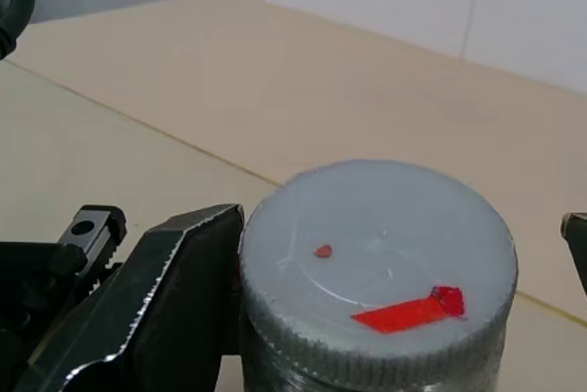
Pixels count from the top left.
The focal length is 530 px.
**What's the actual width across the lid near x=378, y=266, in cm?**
The real-world width of the lid near x=378, y=266 is close to 4.1 centimetres.

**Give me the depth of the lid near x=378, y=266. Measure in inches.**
The camera is separated from the lid near x=378, y=266 by 3.1 inches.

